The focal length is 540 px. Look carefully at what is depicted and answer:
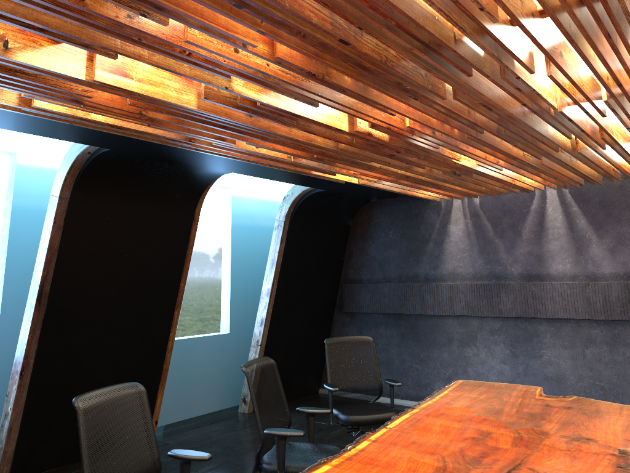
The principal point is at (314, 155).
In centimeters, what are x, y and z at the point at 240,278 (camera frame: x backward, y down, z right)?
(-853, 193, -117)

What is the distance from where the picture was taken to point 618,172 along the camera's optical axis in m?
6.45

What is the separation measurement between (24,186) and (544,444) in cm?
566

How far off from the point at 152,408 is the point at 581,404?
4.59 m

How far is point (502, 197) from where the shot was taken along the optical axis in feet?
24.7

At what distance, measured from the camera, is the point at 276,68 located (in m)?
2.95

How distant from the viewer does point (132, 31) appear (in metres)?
2.40

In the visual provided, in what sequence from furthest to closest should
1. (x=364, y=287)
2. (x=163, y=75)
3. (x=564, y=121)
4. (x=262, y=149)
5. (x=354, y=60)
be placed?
(x=364, y=287)
(x=262, y=149)
(x=564, y=121)
(x=163, y=75)
(x=354, y=60)

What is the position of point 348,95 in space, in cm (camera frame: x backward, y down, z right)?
(-325, -36, 20)

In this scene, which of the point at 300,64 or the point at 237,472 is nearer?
the point at 300,64

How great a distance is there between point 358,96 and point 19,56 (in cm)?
185

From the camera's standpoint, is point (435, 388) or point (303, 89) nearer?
point (303, 89)

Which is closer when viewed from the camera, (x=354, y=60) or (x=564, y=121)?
(x=354, y=60)

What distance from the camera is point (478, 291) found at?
750cm

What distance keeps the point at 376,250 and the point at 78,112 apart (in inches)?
235

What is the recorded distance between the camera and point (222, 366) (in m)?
7.97

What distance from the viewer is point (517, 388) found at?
5002mm

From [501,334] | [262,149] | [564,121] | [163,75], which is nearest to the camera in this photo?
[163,75]

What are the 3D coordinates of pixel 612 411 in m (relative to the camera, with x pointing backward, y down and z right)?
(-4.10, 1.95, 2.26)

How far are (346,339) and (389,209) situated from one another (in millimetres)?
3150

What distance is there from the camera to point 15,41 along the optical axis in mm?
2669

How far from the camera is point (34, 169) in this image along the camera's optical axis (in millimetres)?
6228

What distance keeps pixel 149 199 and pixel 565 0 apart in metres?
4.84
